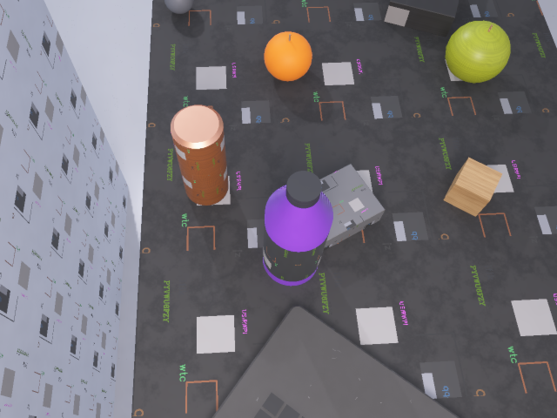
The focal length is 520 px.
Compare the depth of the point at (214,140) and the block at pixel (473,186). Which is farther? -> The block at pixel (473,186).
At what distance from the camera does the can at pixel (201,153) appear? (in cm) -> 51.5 cm.
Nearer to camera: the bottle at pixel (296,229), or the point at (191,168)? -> The bottle at pixel (296,229).
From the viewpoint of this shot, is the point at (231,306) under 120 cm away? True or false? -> True.
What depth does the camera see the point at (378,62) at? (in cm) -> 73.3 cm.
